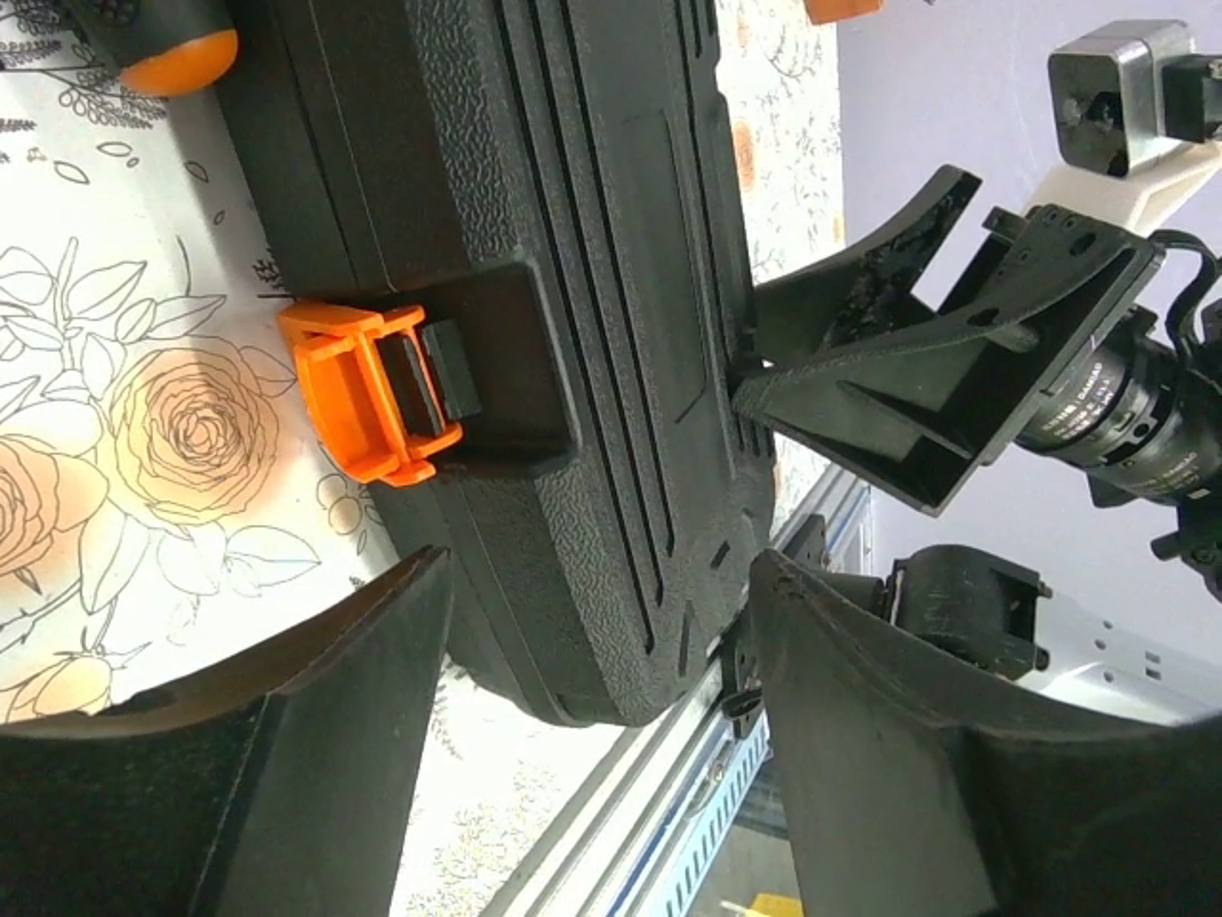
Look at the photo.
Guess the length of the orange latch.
3.8 centimetres
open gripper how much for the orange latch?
2.6 centimetres
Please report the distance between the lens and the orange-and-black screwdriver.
12.5 centimetres
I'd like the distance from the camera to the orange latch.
14.4 centimetres
